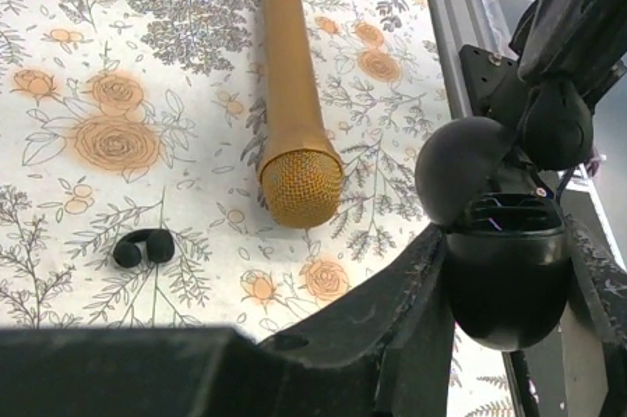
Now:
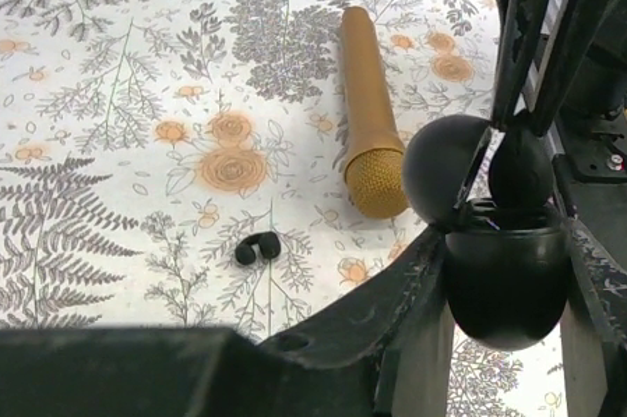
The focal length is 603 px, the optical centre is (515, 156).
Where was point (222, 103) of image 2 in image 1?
[108, 59]
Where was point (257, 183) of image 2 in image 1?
[147, 165]
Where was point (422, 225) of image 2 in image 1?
[342, 238]
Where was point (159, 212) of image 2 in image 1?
[10, 187]
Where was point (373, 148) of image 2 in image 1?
[302, 147]
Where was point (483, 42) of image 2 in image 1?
[413, 43]
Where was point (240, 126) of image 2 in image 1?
[130, 91]
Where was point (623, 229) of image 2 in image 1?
hidden
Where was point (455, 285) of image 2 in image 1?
on the gripper
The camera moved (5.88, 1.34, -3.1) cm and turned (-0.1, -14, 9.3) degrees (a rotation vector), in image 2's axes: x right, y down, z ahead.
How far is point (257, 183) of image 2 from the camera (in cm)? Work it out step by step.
In image 1: (147, 165)
Lens distortion: small
With the camera's turn undone = (147, 165) rotated by (0.1, 14, -9.3) degrees = (331, 205)
Parallax in x = 331 − 257 = 74 px
Pixels from centre = 331 − 515 = -184 px
Depth = (focal length × move right − pixels from centre × move ahead) / parallax = (603 × 5.88 − (-184) × (-3.1)) / 74 = (3545.64 − 570.4) / 74 = 2975.24 / 74 = 40.2 cm
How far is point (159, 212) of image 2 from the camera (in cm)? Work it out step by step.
In image 1: (10, 187)
Lens distortion: too large to triangulate
Depth ≈ 37.7 cm
